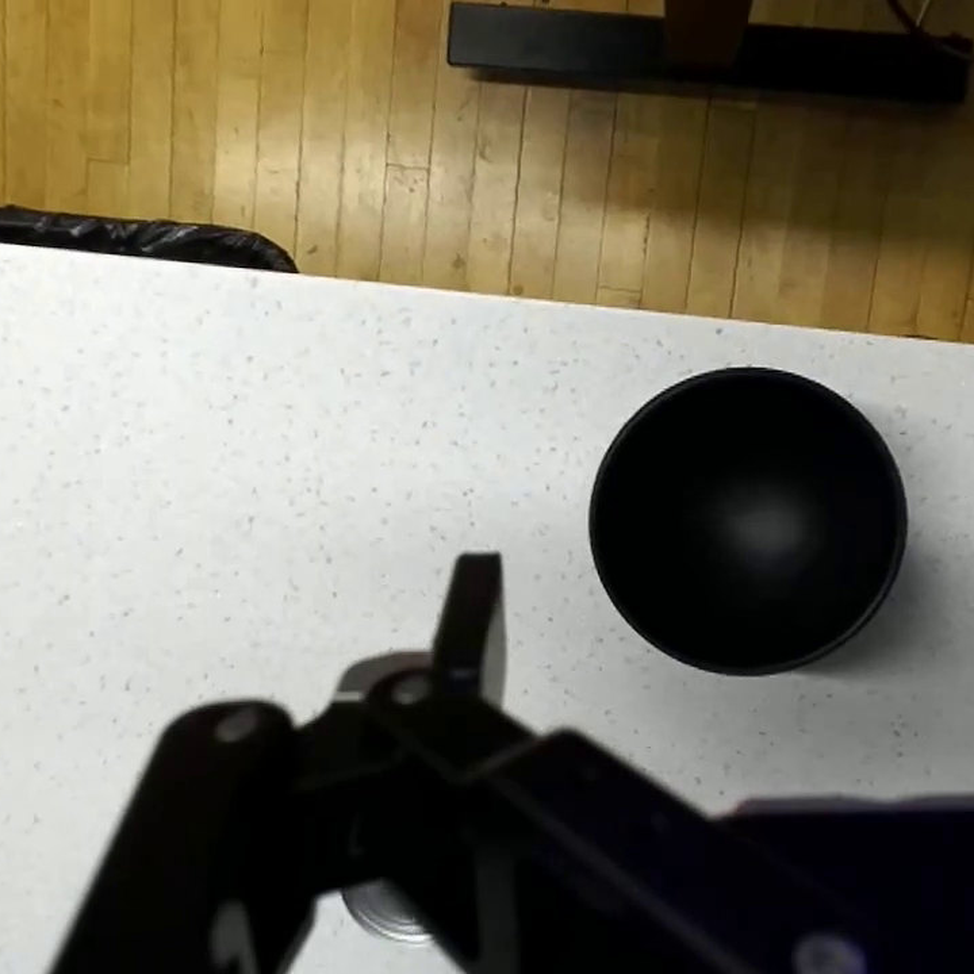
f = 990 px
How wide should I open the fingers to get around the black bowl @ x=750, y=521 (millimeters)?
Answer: roughly 123 millimeters
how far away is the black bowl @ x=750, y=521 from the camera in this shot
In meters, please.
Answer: 0.442 meters, roughly.
